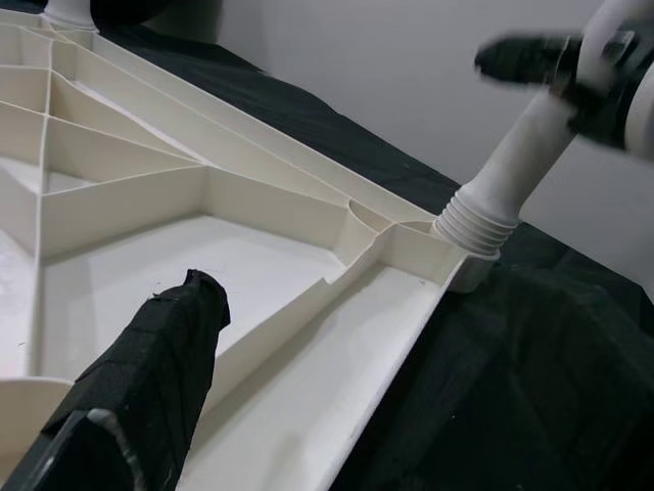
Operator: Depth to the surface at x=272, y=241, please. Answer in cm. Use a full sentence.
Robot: The estimated depth of the surface at x=272, y=241 from the camera is 29.3 centimetres.
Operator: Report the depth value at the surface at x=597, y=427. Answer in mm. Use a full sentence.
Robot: The distance between the lens and the surface at x=597, y=427 is 68 millimetres.
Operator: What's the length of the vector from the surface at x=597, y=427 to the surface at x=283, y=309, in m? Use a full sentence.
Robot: The segment joining the surface at x=597, y=427 and the surface at x=283, y=309 has a length of 0.143 metres.
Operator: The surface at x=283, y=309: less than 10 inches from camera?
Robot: Yes
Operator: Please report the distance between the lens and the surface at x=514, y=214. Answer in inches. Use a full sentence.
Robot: The surface at x=514, y=214 has a depth from the camera of 12.4 inches.
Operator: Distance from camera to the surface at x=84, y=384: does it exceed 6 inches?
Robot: No
